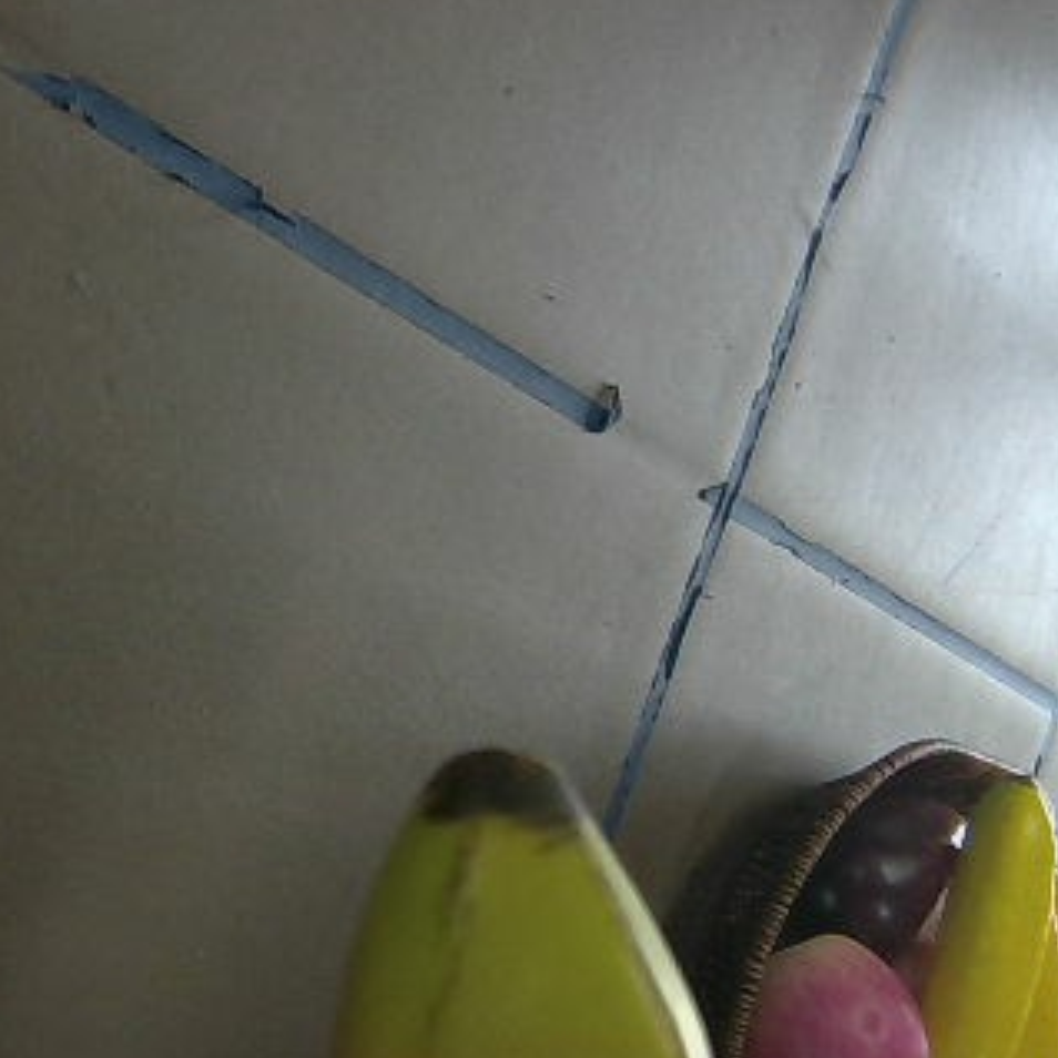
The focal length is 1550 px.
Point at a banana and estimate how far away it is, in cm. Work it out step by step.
Location: (996, 919)
Edges: (934, 970), (1030, 1009)
Size in pixels = sqrt((1030 - 934)^2 + (1009 - 970)^2) = 104 px
True size: about 4.1 cm
Depth = focal length * true size / size in pixels = 1550 * 4.1 / 104 = 61.1 cm
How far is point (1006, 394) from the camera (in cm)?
75.9
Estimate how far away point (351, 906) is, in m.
0.504
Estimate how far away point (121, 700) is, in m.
0.424
